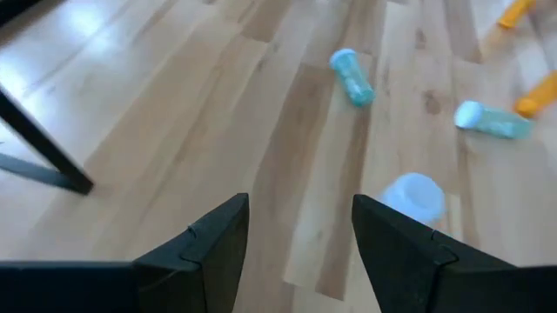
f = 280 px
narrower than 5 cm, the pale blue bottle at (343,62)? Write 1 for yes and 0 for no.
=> 1
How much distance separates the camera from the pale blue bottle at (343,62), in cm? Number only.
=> 30.5
